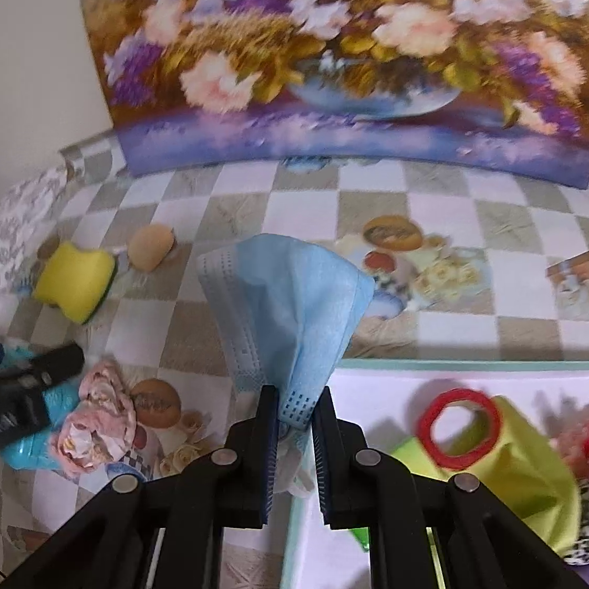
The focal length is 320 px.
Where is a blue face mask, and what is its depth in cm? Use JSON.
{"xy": [286, 302], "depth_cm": 11.2}
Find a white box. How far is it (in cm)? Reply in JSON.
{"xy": [485, 367], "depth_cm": 18.0}
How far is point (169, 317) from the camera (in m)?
0.26
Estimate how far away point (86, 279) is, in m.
0.27
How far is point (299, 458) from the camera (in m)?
0.12
